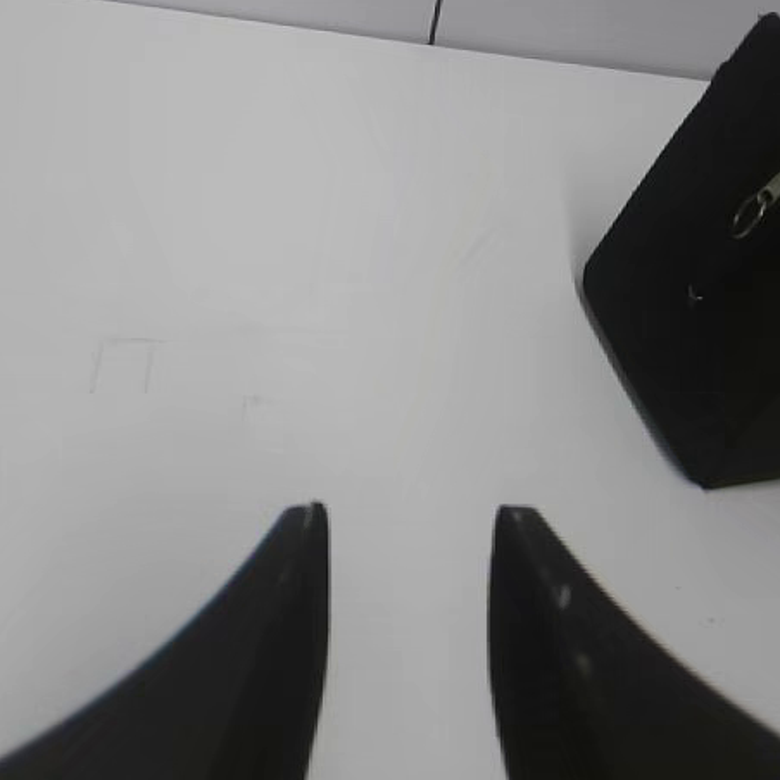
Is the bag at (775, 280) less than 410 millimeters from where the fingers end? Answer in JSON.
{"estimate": true}
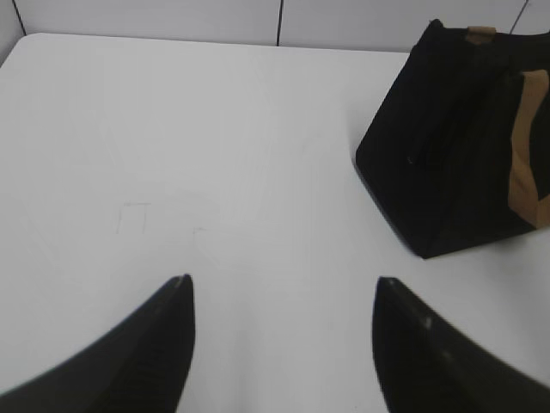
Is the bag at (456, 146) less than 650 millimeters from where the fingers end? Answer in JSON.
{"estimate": true}
